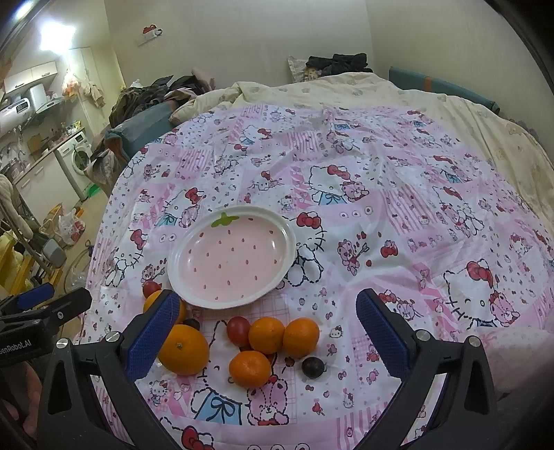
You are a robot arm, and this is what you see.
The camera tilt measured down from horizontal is 46 deg.
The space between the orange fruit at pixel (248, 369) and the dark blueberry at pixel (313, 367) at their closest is 0.032 m.
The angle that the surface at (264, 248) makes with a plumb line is 83 deg.
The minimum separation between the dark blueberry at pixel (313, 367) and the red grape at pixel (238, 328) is 0.066 m.
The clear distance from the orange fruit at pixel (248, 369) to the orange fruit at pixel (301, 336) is 0.021 m.
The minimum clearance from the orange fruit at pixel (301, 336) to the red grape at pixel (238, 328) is 0.042 m.
